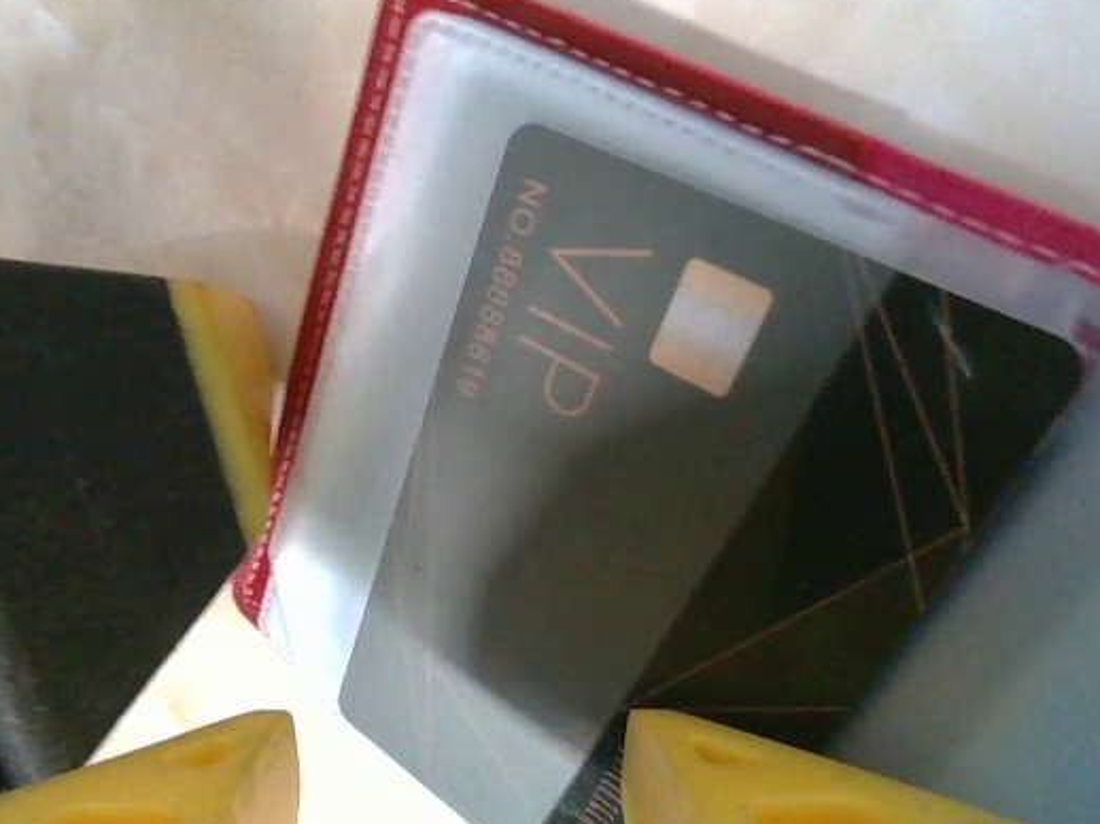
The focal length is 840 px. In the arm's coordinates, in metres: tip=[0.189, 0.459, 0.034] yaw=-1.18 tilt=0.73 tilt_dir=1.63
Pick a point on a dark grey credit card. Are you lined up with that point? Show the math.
Dark grey credit card: at (627, 493)
Going straight down, the gripper lands at: (521, 708)
Gap right in the picture ≈ 0.013 m
Gap up in the picture ≈ 0.030 m
Picture right, in the arm's axes = (cos(yaw), sin(yaw)) = (cos(-1.18), sin(-1.18)) = (0.381, -0.925)
Picture up, in the arm's axes = (-sin(yaw), cos(yaw)) = (0.925, 0.381)
Move = gap right * picture right + gap up * picture up = 0.013 * (0.381, -0.925) + 0.030 * (0.925, 0.381) = (0.033, -0.001) m
Goal = tip + move = (0.189, 0.459) + (0.033, -0.001) = (0.222, 0.458) m
Distance to move = sqrt(0.033^2 + (-0.001)^2) = 0.033 m
Lined up (within 0.02 m)? 0.033 >= 0.02, so no
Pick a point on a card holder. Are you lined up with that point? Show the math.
Card holder: at (362, 194)
Going straight down, the gripper lands at: (521, 708)
Gap right in the picture ≈ -0.024 m
Gap up in the picture ≈ 0.061 m
Picture right, in the arm's axes = (cos(yaw), sin(yaw)) = (cos(-1.18), sin(-1.18)) = (0.381, -0.925)
Picture up, in the arm's axes = (-sin(yaw), cos(yaw)) = (0.925, 0.381)
Move = gap right * picture right + gap up * picture up = -0.024 * (0.381, -0.925) + 0.061 * (0.925, 0.381) = (0.047, 0.045) m
Goal = tip + move = (0.189, 0.459) + (0.047, 0.045) = (0.236, 0.504) m
Distance to move = sqrt(0.047^2 + 0.045^2) = 0.065 m
Lined up (within 0.02 m)? 0.065 >= 0.02, so no
